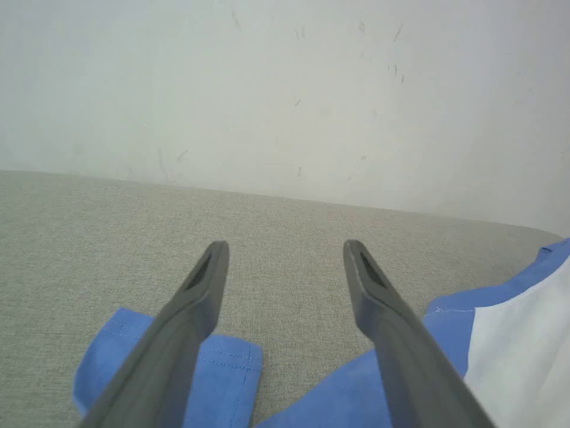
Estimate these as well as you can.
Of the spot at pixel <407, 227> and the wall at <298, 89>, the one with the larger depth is the wall at <298, 89>.
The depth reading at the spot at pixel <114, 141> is 534 mm.
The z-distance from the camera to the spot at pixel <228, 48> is 472 mm.
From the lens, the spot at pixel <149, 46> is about 461 mm away.
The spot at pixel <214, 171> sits 582 mm from the camera.
